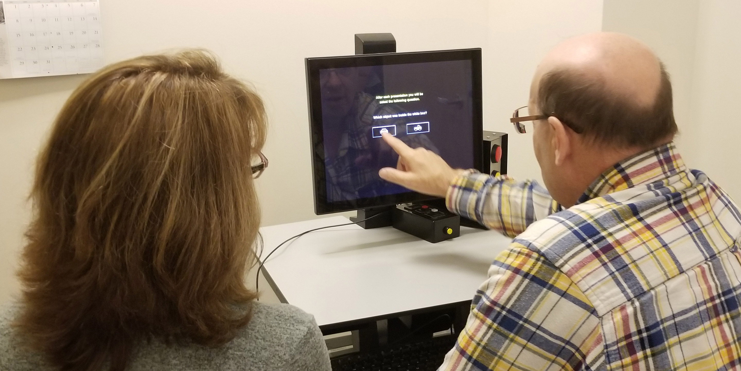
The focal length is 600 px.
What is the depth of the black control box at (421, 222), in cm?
178.3
